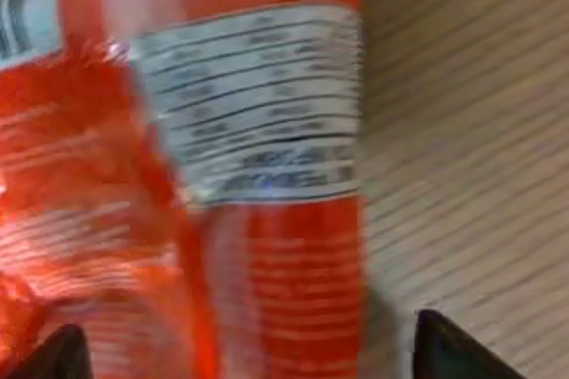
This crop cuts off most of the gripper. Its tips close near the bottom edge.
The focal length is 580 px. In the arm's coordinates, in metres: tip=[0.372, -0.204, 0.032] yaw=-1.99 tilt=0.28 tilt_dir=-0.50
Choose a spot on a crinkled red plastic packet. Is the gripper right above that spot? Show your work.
Crinkled red plastic packet: pixel (91, 79)
Going straight down, the gripper lands at: (234, 278)
Error right in the picture: about -0.023 m
Error up in the picture: about 0.047 m
Picture right, in the arm's axes = (cos(yaw), sin(yaw)) = (cos(-1.99), sin(-1.99)) = (-0.407, -0.913)
Picture up, in the arm's axes = (-sin(yaw), cos(yaw)) = (0.913, -0.407)
Move = error right * picture right + error up * picture up = -0.023 * (-0.407, -0.913) + 0.047 * (0.913, -0.407) = (0.052, 0.002) m
Target = tip + move = (0.372, -0.204) + (0.052, 0.002) = (0.424, -0.202) m
Distance to move = sqrt(0.052^2 + 0.002^2) = 0.052 m
Lined up (within 0.02 m)? 0.052 >= 0.02, so no
